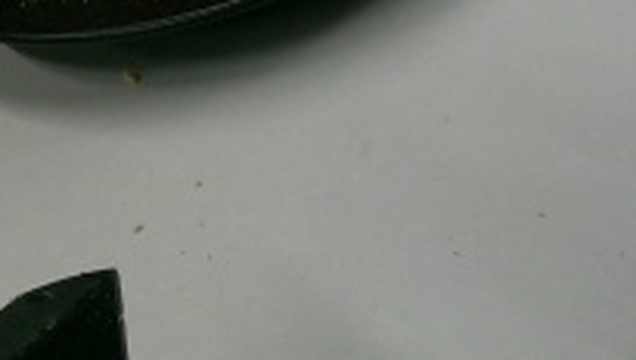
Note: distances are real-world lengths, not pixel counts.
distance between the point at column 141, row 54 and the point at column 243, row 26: 0.030 m
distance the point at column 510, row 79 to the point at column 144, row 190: 0.091 m
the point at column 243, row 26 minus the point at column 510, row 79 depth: 0.038 m
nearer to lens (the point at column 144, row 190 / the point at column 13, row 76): the point at column 144, row 190
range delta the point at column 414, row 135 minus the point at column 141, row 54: -0.045 m
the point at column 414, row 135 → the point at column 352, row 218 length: 0.026 m
